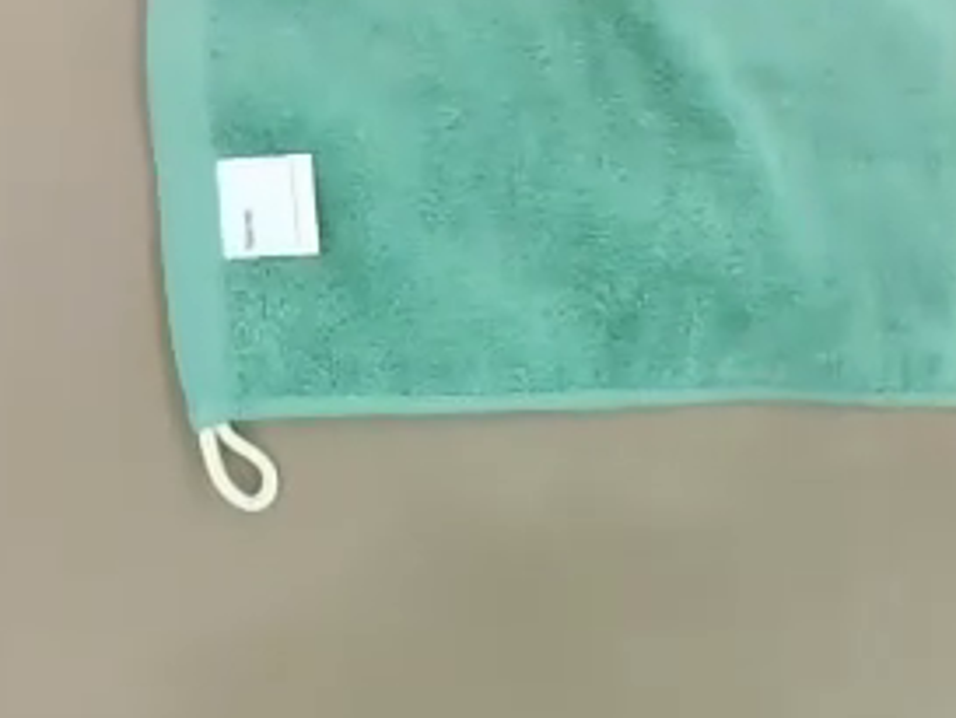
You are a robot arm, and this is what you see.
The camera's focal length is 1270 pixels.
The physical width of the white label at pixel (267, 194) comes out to 1.1 inches.
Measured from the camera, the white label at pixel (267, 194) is 15.0 inches away.
